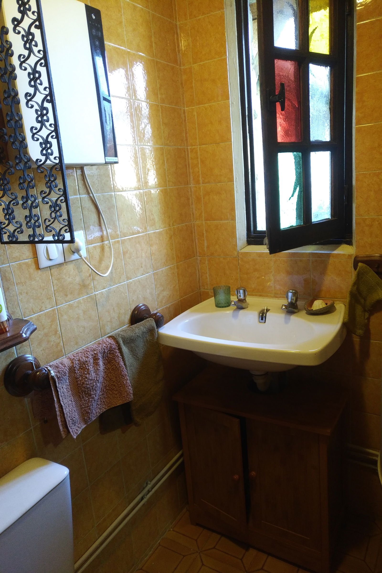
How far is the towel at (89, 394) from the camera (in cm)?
113.4
